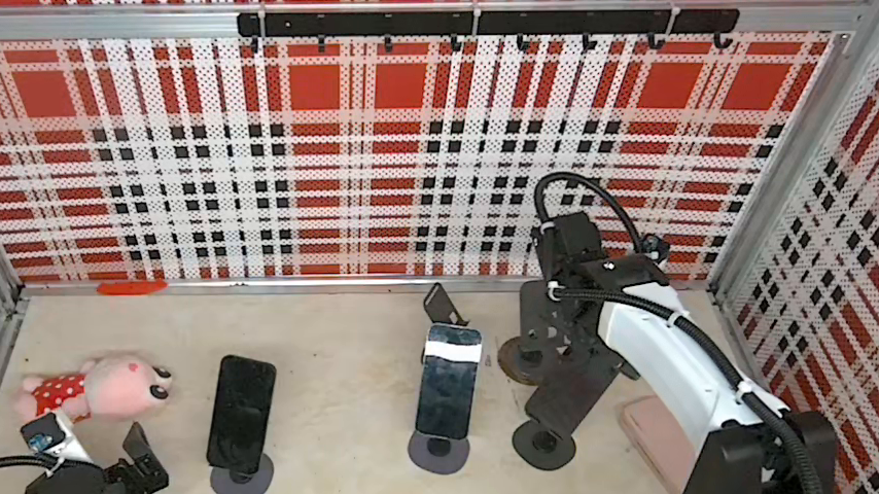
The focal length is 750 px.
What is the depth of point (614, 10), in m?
0.91
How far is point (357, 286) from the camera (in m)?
1.30
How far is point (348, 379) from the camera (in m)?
1.12
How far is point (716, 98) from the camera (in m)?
1.02
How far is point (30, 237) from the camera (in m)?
1.20
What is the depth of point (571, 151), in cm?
110.1
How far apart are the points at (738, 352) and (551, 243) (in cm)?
61.5
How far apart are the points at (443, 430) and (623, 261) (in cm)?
34.4
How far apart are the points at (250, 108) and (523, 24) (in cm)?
37.5
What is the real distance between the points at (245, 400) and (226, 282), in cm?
40.2
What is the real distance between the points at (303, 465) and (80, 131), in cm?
56.1
